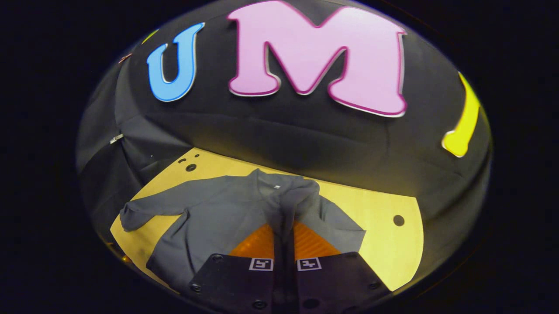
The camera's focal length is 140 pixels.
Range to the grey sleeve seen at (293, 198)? It's roughly 162 millimetres from the lens.
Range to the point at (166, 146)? It's roughly 586 millimetres from the lens.
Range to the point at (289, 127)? It's roughly 318 millimetres from the lens.
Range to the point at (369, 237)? It's roughly 271 millimetres from the lens.
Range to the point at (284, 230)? It's roughly 118 millimetres from the lens.
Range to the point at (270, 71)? It's roughly 217 millimetres from the lens.
